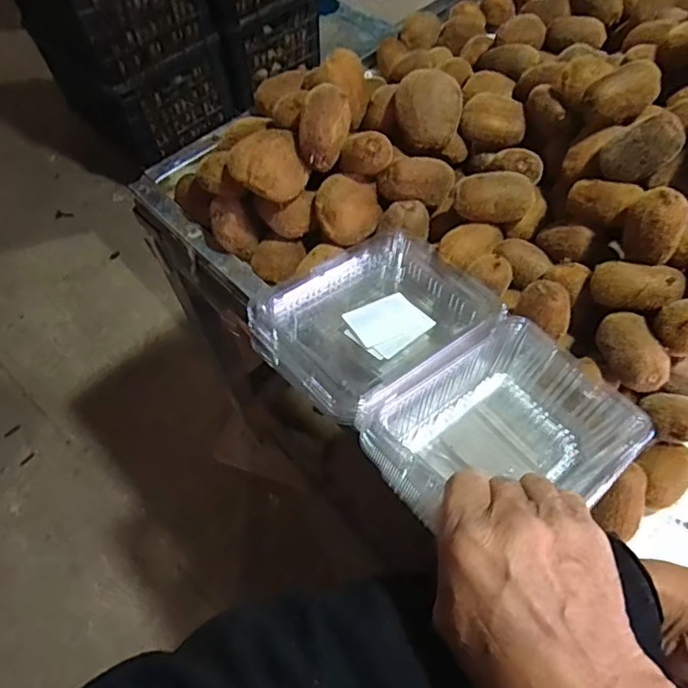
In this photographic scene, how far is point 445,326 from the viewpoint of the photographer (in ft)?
1.488

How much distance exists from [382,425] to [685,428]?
23.0 centimetres

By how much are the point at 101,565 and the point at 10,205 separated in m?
1.208

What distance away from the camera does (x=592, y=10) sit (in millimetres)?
568

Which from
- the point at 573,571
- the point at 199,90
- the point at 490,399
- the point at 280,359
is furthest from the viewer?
the point at 199,90

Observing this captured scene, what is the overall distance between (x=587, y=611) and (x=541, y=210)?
13.96 inches

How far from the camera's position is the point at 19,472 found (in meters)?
1.256

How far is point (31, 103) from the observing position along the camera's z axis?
163.8cm

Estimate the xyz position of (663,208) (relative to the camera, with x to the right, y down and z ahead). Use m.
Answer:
(0.228, -0.097, 0.378)

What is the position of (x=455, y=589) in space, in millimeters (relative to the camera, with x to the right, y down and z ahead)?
(52, 115, 247)

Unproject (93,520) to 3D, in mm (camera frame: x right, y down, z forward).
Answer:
(-559, 395, 1182)

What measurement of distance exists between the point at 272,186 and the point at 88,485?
103.5cm

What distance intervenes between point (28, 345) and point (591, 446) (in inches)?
58.60

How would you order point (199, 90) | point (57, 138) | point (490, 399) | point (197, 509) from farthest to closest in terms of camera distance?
point (57, 138), point (199, 90), point (197, 509), point (490, 399)

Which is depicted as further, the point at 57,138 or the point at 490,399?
the point at 57,138

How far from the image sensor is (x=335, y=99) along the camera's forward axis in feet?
1.503

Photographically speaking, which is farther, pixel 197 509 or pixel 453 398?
pixel 197 509

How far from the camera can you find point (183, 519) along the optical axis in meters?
1.148

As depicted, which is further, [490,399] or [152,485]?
[152,485]

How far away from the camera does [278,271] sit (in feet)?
1.616

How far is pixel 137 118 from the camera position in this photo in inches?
52.07

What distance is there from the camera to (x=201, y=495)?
1.156 metres

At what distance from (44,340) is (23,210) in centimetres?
52.0
